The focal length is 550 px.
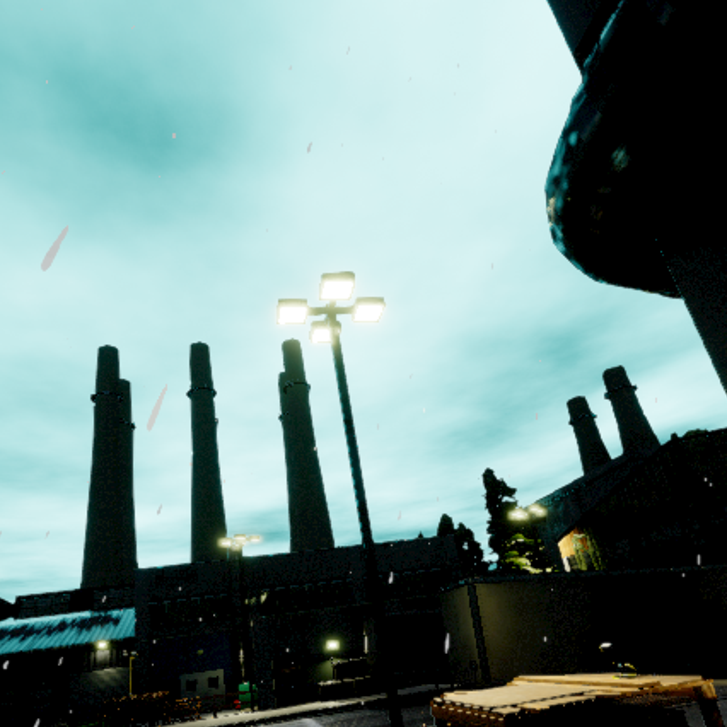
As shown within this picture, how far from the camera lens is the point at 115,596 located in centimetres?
4541

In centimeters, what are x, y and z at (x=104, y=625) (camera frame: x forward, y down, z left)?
(3898, 2045, 2012)

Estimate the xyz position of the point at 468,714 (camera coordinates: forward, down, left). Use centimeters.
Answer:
(736, 504, -149)

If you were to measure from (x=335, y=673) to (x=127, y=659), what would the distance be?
2184cm

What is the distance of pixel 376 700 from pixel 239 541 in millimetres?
12329

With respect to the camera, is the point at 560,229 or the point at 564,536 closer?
the point at 560,229

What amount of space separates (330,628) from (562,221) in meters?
31.3

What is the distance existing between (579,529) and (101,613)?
37.5 m

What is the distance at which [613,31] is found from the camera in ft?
14.9

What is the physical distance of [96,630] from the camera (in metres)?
37.9

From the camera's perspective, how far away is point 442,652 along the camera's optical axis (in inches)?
984

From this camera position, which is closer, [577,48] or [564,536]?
[577,48]

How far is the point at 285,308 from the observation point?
1223 cm

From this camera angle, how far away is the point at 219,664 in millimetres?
35696

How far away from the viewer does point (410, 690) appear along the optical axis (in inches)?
1128

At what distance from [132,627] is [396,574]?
20739 mm

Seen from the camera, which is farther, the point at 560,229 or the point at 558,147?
the point at 560,229

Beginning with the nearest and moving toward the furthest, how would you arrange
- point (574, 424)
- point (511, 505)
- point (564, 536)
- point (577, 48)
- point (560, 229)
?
1. point (560, 229)
2. point (577, 48)
3. point (564, 536)
4. point (511, 505)
5. point (574, 424)

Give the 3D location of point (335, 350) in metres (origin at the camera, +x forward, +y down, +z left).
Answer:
(12.17, -0.19, 0.66)

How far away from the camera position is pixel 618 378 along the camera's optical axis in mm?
64128

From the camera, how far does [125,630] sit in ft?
124

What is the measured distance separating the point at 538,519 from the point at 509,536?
28.8m

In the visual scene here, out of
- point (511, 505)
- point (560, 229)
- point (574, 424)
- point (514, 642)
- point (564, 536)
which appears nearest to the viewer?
point (560, 229)
